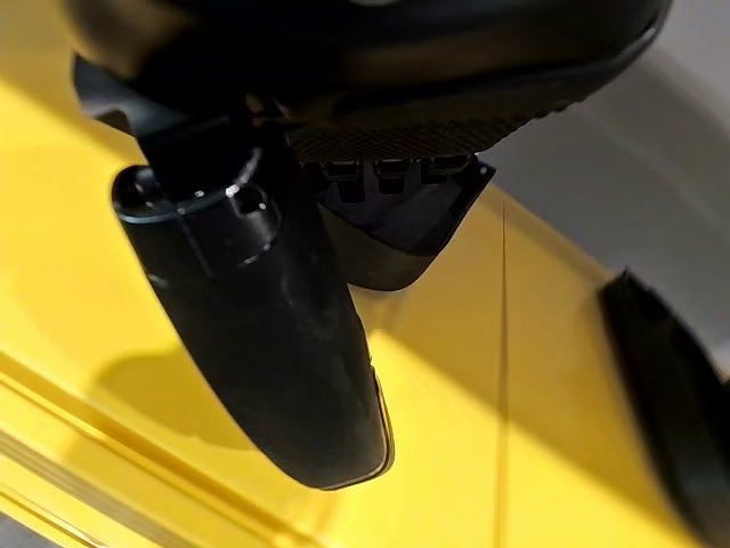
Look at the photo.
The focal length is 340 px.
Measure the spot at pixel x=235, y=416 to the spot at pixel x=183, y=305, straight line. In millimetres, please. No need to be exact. 28 millimeters
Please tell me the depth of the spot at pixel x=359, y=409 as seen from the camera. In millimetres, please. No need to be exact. 77 millimeters
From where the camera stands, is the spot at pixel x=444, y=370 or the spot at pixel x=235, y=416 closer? the spot at pixel x=235, y=416
